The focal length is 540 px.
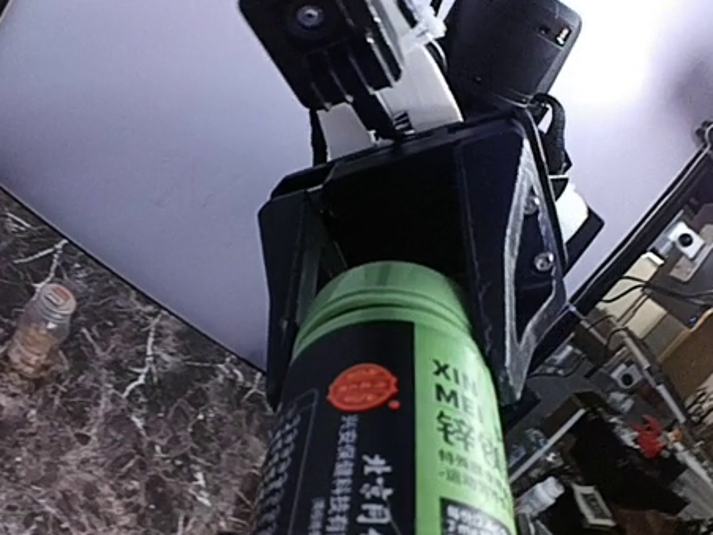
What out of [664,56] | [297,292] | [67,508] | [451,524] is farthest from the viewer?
[664,56]

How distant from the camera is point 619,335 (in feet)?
2.878

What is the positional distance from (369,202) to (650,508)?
4037 millimetres

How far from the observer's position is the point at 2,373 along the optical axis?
0.453 m

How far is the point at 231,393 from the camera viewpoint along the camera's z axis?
27.53 inches

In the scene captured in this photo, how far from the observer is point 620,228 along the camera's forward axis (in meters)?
0.805

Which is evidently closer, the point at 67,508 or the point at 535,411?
the point at 67,508

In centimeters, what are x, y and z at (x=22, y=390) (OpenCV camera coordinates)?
(-33.0, 12.1, 45.7)

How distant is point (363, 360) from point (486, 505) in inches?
1.42

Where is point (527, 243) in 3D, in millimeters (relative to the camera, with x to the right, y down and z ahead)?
(55, -8, 169)

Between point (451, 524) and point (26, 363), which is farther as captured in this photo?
point (26, 363)

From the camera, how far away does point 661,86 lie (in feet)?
2.338

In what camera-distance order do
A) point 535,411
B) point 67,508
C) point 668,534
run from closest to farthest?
point 67,508 < point 535,411 < point 668,534

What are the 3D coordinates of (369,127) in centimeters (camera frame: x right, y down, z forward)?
(0.5, -5.0, 18.7)

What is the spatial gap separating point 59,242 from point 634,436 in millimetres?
4126

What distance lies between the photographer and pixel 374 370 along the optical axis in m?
0.098

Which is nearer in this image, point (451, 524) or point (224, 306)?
point (451, 524)

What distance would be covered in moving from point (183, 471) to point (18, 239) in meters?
0.372

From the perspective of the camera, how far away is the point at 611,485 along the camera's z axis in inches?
128.28

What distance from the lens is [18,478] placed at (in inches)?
15.00

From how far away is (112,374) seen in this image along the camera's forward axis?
569mm

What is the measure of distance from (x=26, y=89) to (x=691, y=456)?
4.895 metres

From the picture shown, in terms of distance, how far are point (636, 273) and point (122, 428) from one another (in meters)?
0.797
